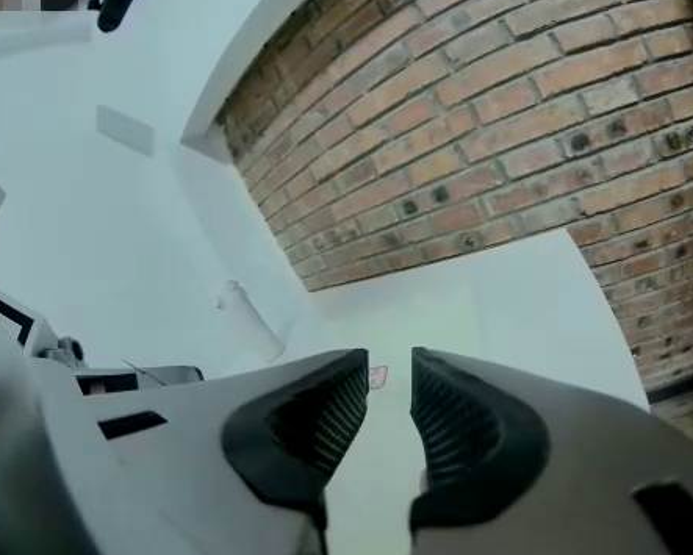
<question>Given 200 mm, is the board located at (413, 324) nearer the camera than that?</question>
<answer>No.</answer>
<question>Given 900 mm, is the spot at pixel (420, 100) nearer the camera than that?</question>
<answer>Yes.</answer>
<question>Given 920 mm, is the spot at pixel (304, 24) nearer the camera than that?</question>
<answer>Yes.</answer>
<question>Given 510 mm, is the spot at pixel (210, 290) nearer the camera than that?</question>
<answer>No.</answer>
<question>Given 200 mm, is the spot at pixel (504, 102) nearer the camera than that?</question>
<answer>No.</answer>
<question>Given 200 mm, is the spot at pixel (538, 188) nearer the camera than that?</question>
<answer>No.</answer>
<question>the depth at the spot at pixel (359, 255)?</question>
<answer>681 mm.</answer>
<question>How far is the spot at pixel (241, 41) from me, looking through this camera?</question>
<answer>370 mm.</answer>
